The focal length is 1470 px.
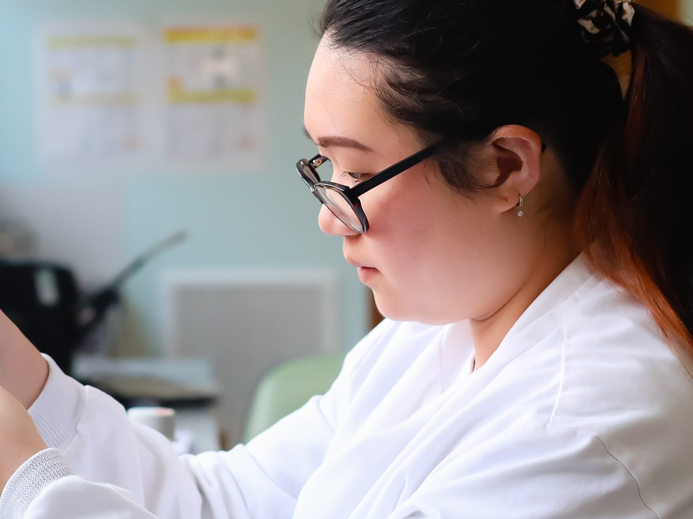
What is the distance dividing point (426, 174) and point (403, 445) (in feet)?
0.82

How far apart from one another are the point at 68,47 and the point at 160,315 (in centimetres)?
91

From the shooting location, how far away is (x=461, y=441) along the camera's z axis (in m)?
1.07

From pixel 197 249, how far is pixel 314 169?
3501mm

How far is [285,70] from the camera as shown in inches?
187

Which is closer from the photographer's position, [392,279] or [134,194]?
[392,279]

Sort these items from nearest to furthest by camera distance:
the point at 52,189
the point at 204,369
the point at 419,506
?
the point at 419,506 → the point at 204,369 → the point at 52,189

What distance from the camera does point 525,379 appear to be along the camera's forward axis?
1.05 metres

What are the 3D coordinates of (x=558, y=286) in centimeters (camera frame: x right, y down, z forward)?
(16, 2, 113)

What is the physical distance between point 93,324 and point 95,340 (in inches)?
5.0

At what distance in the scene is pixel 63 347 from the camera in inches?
152

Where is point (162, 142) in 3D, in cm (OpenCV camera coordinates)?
(-59, -38, 473)

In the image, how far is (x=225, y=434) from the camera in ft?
13.1

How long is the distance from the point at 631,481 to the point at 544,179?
0.30m

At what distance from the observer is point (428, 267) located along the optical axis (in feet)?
3.90

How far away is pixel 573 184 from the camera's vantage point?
1.20m

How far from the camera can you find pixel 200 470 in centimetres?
155

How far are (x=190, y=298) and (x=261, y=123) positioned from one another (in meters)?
0.61

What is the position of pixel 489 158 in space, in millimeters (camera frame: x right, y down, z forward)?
(108, -76, 1156)

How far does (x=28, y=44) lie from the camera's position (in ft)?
15.3

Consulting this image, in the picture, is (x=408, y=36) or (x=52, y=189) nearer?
(x=408, y=36)

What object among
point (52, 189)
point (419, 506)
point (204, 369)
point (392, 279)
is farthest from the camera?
point (52, 189)

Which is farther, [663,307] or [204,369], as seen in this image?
[204,369]
